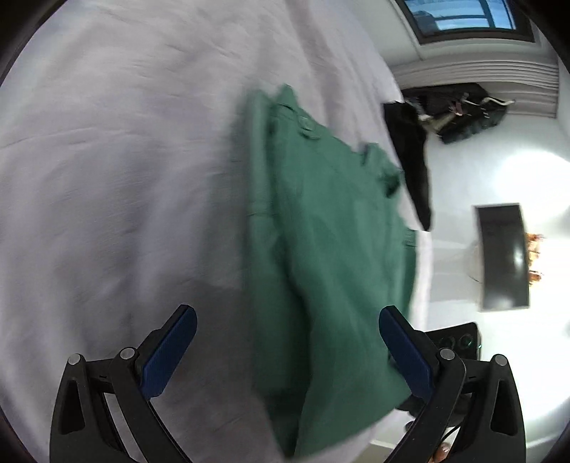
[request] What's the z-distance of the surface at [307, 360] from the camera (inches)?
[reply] 6.6
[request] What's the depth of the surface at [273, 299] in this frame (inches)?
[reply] 6.7
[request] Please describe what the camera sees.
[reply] A crumpled green cloth lies on a wide, wrinkled greyish-purple fabric that looks like bedding. Blue pads on black gripper parts reach in from the bottom of the view. A pale floor with some dark objects shows in the background on the right.
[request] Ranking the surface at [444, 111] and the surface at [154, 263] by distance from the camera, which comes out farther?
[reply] surface at [444, 111]
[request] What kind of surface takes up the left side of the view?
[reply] Soft, wrinkled fabric, like bedding
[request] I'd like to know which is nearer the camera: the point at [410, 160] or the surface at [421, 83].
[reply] point at [410, 160]
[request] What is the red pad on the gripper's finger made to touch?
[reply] The gripper's pads are blue, not red.
